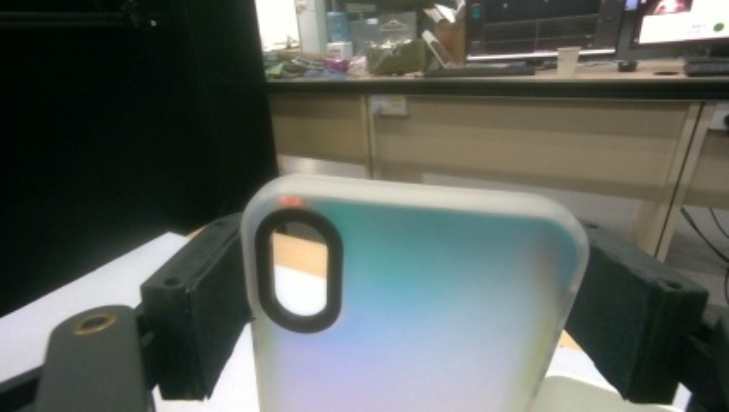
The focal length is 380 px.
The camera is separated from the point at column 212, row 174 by 1522 mm.
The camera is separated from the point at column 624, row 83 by 1060 mm.
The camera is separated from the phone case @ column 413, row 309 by 81 mm.
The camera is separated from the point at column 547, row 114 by 1378 mm.
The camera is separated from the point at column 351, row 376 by 89 mm.
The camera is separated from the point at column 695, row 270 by 1454 mm.
